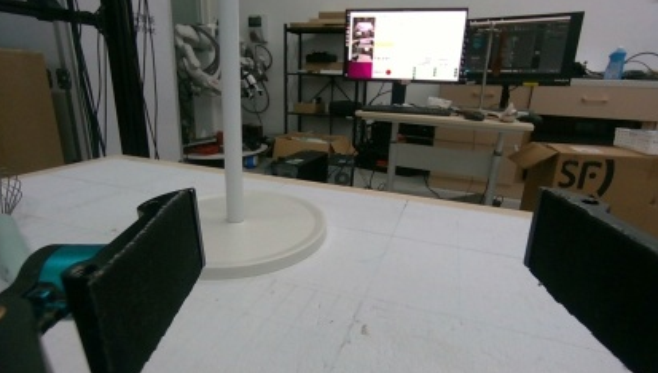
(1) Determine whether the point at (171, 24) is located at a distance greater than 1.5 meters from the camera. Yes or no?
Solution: yes
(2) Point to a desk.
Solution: (443, 120)
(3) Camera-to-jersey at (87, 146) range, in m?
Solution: I can't find the jersey in this picture.
